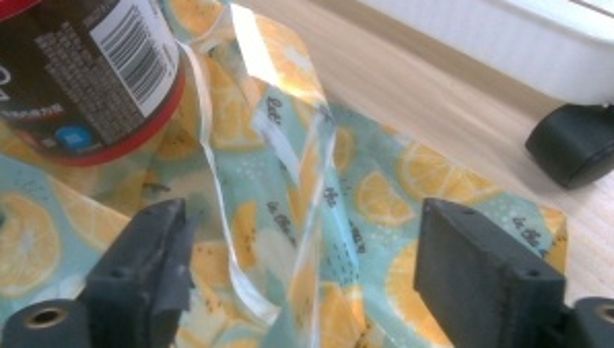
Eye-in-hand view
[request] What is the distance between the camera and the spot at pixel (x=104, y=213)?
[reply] Roughly 15.9 cm.
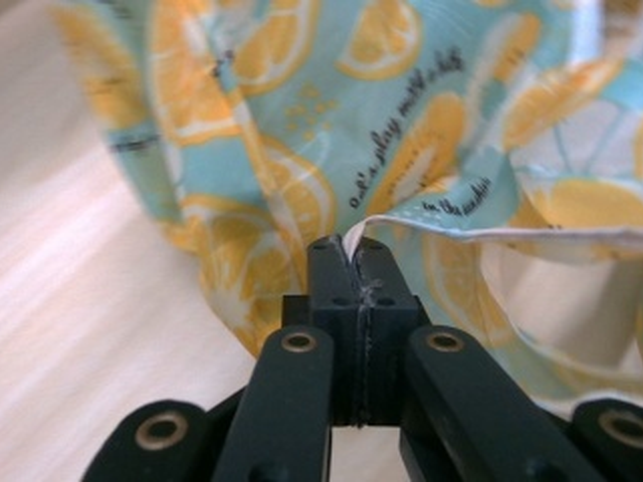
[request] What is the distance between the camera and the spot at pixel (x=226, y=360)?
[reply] Roughly 15.4 cm.
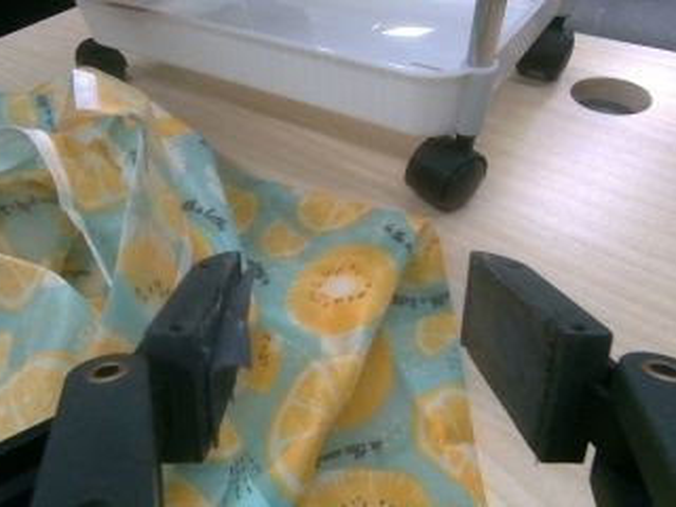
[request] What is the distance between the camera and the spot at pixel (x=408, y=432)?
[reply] Roughly 16.7 cm.
